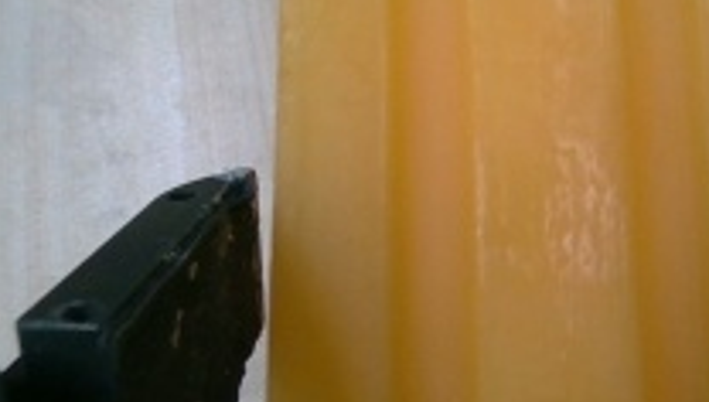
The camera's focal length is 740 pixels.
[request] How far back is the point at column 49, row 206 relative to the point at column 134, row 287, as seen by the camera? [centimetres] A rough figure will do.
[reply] 12 centimeters, approximately.
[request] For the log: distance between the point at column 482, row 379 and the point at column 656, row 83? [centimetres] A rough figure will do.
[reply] About 4 centimeters, straight-line.
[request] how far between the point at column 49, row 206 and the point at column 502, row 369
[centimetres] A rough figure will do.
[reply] 15 centimeters or so.
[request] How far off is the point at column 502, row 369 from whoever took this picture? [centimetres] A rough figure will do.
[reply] Close to 8 centimeters.
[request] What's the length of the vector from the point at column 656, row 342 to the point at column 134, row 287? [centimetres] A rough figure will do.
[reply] Straight line: 5 centimeters.
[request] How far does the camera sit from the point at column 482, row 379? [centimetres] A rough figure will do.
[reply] Roughly 8 centimeters.
